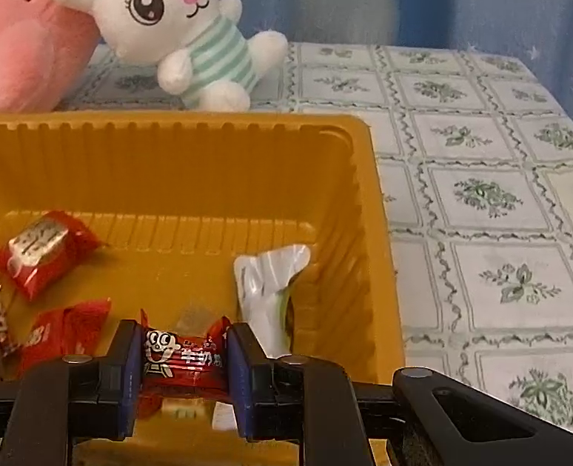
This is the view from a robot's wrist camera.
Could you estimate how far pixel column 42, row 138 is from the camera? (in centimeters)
33.4
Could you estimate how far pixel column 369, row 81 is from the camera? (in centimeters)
54.1
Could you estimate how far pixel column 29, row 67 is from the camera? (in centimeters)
35.7
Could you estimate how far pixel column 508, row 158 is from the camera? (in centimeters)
43.7
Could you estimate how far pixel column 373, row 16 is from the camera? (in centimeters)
59.9
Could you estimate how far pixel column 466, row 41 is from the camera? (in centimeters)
66.5
